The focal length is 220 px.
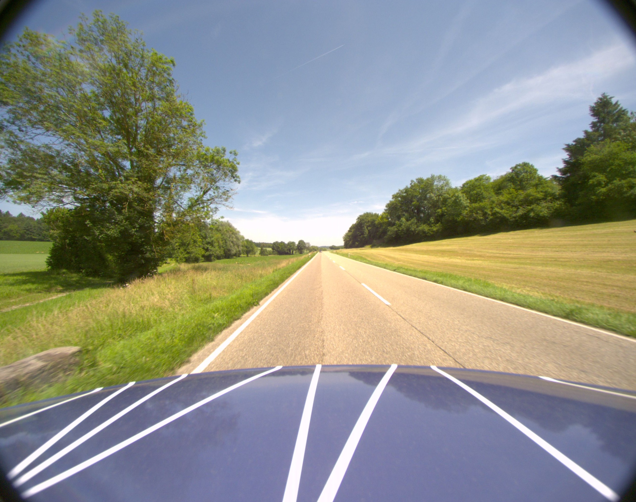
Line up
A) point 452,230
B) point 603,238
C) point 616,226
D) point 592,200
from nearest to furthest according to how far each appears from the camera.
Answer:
point 603,238
point 616,226
point 592,200
point 452,230

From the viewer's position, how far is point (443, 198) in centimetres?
7656

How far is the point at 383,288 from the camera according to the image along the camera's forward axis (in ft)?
32.8

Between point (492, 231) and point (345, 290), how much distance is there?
67713mm

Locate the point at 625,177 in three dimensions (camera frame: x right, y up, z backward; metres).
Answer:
(52.65, 13.08, -38.45)

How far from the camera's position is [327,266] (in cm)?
2359

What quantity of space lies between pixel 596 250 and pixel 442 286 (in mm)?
22406

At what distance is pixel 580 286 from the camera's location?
37.1 feet

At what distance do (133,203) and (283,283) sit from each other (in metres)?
16.1

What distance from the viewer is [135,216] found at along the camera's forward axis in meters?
16.9

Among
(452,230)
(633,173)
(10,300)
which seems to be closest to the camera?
(10,300)

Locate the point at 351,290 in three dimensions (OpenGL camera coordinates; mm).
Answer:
(1354, -1569, -9378)

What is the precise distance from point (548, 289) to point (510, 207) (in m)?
58.9

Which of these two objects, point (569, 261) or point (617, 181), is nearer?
point (569, 261)

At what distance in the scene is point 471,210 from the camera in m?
64.4

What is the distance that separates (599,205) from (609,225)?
10.2 meters

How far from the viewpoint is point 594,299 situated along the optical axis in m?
9.48

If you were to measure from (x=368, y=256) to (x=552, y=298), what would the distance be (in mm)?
38373

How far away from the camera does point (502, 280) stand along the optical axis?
46.8 ft

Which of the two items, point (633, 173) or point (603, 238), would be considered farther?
point (633, 173)

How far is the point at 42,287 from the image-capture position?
16949mm

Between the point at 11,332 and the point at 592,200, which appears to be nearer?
the point at 11,332

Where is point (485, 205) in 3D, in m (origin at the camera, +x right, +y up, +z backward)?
(45.58, 13.18, -61.11)
